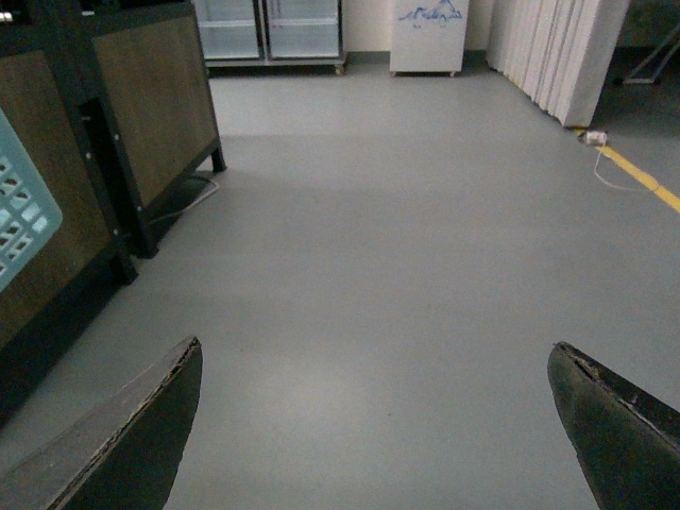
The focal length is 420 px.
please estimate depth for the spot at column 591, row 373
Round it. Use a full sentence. The camera is separated from the spot at column 591, row 373 by 0.08 m.
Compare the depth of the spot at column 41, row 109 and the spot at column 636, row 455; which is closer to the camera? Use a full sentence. Measured from the camera, the closer of the spot at column 41, row 109 and the spot at column 636, row 455 is the spot at column 636, row 455.
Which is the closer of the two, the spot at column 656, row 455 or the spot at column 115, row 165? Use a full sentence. Between the spot at column 656, row 455 and the spot at column 115, row 165, the one more in the foreground is the spot at column 656, row 455.
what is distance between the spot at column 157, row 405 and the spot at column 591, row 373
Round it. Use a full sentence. The distance of the spot at column 157, row 405 from the spot at column 591, row 373 is about 0.08 m.
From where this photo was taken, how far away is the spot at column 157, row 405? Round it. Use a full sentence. Looking through the camera, the spot at column 157, row 405 is about 0.08 m away.
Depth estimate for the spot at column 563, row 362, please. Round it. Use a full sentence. Seen from the camera, the spot at column 563, row 362 lies at a depth of 0.09 m.
